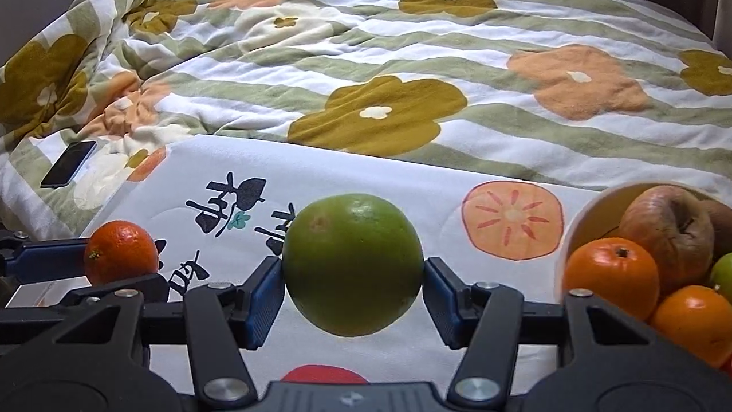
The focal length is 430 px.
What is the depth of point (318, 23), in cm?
103.0
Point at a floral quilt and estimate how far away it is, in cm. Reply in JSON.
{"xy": [559, 85], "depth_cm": 72.7}
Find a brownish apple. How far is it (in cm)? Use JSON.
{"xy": [666, 219], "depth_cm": 20.1}
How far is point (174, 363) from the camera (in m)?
0.242
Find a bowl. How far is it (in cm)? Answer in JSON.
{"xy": [600, 219], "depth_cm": 26.3}
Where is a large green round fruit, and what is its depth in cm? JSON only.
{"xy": [351, 250], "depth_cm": 12.2}
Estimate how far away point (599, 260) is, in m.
0.191
